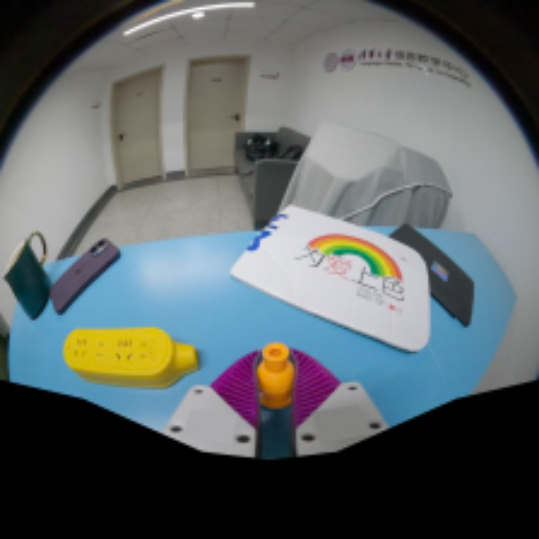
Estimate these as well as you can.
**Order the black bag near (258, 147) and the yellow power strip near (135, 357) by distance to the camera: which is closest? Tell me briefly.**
The yellow power strip, I think.

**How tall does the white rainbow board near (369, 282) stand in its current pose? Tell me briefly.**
It's 20 millimeters tall.

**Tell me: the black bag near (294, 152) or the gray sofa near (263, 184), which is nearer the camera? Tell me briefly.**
The gray sofa is closer to the camera.

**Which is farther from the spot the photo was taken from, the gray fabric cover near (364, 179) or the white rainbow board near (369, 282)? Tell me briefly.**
Probably the gray fabric cover.

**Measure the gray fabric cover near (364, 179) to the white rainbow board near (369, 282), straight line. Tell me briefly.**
Estimated: 470 millimeters.

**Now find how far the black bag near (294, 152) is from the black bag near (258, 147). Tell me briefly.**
It's about 564 millimeters.

